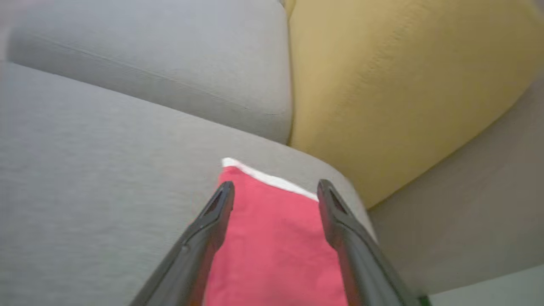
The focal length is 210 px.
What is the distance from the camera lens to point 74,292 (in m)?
0.13

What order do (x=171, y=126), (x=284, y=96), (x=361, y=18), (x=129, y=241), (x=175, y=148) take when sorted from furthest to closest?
(x=284, y=96) → (x=361, y=18) → (x=171, y=126) → (x=175, y=148) → (x=129, y=241)

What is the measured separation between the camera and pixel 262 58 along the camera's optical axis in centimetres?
56.3

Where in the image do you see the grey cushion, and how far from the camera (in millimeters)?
(84, 170), 182 millimeters

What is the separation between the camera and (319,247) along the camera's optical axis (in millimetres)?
214

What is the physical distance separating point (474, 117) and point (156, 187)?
507 millimetres

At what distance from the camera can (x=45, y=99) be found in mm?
218

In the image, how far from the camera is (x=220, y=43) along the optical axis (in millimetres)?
502

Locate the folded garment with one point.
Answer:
(272, 242)

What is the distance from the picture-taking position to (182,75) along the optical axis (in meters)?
0.39

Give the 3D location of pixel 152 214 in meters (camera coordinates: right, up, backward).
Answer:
(-0.104, -0.039, -0.181)

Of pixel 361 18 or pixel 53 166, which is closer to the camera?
pixel 53 166

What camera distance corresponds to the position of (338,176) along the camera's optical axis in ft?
1.17

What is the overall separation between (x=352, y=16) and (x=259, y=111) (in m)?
0.26

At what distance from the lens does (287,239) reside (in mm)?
207

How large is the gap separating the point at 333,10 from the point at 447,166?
459 mm

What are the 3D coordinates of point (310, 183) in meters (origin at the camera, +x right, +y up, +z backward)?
(0.056, -0.020, -0.305)

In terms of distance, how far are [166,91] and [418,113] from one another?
0.45 m

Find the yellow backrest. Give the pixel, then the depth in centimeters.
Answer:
(404,84), 32.4 centimeters

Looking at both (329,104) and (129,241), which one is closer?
(129,241)
